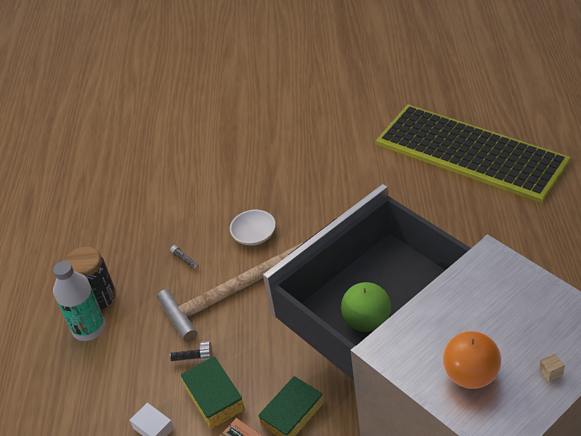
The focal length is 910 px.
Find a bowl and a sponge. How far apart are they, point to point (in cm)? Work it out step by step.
Bowl: pixel (253, 227), depth ~ 171.8 cm
Sponge: pixel (213, 392), depth ~ 142.8 cm
Difference in the image plane ~ 26.1 cm
Depth difference = 171.8 - 142.8 = 29.0 cm
Straight-line distance = sqrt(difference in the image plane**2 + depth difference**2) = sqrt(26.1**2 + 29.0**2) = 39.0 cm
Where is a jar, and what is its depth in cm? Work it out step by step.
Pixel: (94, 273)
Edge pixels: (76, 249), (113, 300)
Span in pixels = sqrt((113 - 76)**2 + (300 - 249)**2) = 63 px
True span ~ 11.5 cm
Depth = focal length * true span / span in pixels = 910 * 11.5 / 63 = 166.1 cm
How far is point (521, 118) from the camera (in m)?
1.852
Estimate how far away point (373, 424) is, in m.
1.310
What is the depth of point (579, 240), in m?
1.608
